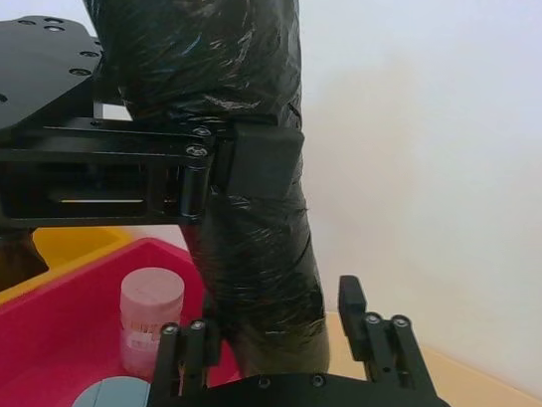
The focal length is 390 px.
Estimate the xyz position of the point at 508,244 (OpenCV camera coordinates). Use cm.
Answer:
(16.0, 2.7, 26.2)

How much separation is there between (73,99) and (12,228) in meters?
0.036

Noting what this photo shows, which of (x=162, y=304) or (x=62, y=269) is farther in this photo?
(x=62, y=269)

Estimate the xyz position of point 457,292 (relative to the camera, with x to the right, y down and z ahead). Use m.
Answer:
(0.140, 0.066, 0.290)

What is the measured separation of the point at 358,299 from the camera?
148 millimetres

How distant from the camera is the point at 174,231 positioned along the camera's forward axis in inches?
15.77

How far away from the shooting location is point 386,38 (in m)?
0.260

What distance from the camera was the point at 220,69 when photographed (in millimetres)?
85

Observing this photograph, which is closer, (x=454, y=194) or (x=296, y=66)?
(x=296, y=66)

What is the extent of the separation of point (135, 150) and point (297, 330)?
0.087 meters

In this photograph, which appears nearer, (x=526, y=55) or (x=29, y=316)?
(x=526, y=55)

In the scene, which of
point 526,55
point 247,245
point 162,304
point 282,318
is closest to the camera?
point 247,245

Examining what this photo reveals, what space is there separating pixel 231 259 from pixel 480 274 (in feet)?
0.753

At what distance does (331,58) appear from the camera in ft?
0.929

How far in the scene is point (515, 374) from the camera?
286mm

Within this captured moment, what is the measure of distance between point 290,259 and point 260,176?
3.6cm

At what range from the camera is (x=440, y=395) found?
31.3cm

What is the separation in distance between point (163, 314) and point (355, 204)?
17.3 centimetres

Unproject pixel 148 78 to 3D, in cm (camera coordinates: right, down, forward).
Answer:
(-2.7, -2.7, 8.5)

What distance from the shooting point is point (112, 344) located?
347 millimetres

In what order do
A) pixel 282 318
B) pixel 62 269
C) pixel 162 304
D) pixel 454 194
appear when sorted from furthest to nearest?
pixel 62 269
pixel 162 304
pixel 454 194
pixel 282 318

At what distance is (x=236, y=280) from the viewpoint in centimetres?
12.5

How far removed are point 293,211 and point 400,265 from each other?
0.218m
